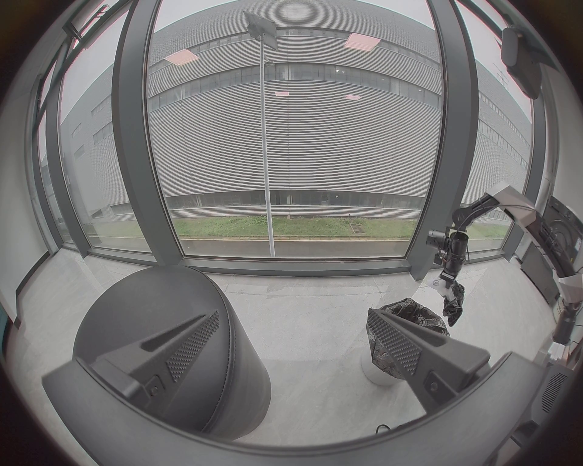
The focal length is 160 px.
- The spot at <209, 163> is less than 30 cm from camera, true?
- No
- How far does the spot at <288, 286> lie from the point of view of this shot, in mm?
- About 767 mm
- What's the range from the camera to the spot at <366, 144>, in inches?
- About 22.0 in
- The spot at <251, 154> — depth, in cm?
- About 59.9 cm
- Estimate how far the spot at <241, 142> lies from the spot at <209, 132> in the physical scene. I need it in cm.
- About 15.5 cm
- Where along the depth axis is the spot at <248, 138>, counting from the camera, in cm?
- About 56.4 cm
